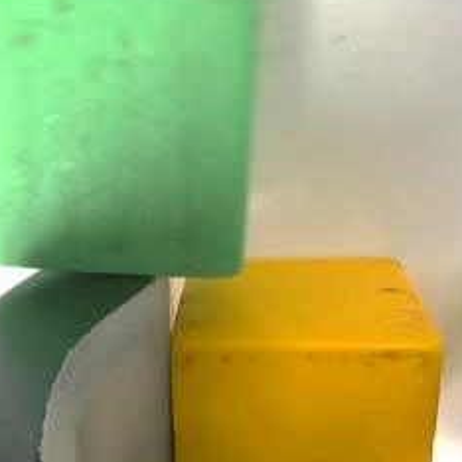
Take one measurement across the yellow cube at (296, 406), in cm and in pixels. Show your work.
Actual size ≈ 3.7 cm
Opposite edges: (174, 406), (435, 406)
Size in the image = 435 − 174 = 261 px
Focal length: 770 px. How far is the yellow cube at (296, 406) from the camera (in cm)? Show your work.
Distance from the camera = focal length × actual size / size in the image = 770 × 3.7 / 261 = 10.9 cm
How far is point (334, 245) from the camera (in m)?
0.15
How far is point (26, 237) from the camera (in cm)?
10.8
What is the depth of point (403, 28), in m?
0.13
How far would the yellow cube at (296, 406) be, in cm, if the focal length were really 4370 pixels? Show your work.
Distance from the camera = focal length × actual size / size in the image = 4370 × 3.7 / 261 = 62.0 cm
